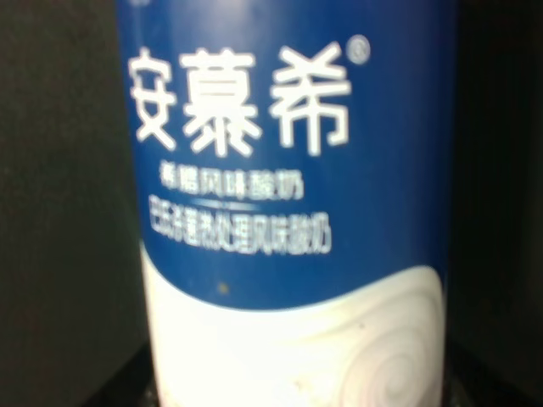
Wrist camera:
Q1. What's the distance to the spot at <55, 302> from the camera position?
A1. 16 cm

Q2. Give me the range from the camera to the spot at <0, 282>.
A2. 16 cm

Q3. Estimate the camera's range to the spot at <472, 307>.
A3. 15 cm

Q4. Say the depth of the spot at <81, 199>.
A4. 15 cm

